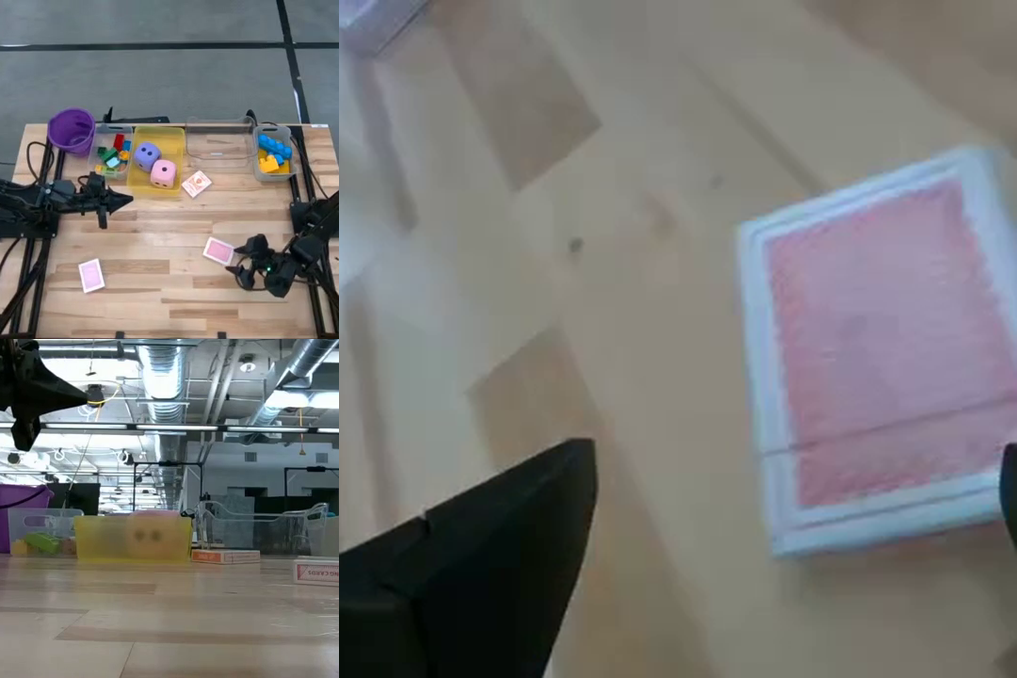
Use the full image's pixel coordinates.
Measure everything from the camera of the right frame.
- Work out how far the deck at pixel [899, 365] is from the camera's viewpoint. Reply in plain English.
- 16.1cm.
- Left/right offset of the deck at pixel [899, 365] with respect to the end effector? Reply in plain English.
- Looks like 2.9cm to the right.
